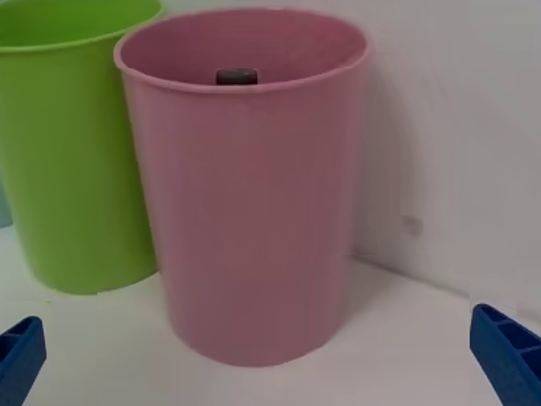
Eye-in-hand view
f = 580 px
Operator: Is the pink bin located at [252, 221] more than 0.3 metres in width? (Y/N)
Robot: N
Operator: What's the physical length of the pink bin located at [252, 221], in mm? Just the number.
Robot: 265
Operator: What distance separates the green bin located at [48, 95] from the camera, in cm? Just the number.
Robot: 39.7
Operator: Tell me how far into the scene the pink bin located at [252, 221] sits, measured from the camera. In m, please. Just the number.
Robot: 0.353
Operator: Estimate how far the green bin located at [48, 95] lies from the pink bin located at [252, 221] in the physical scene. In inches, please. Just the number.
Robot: 6.7
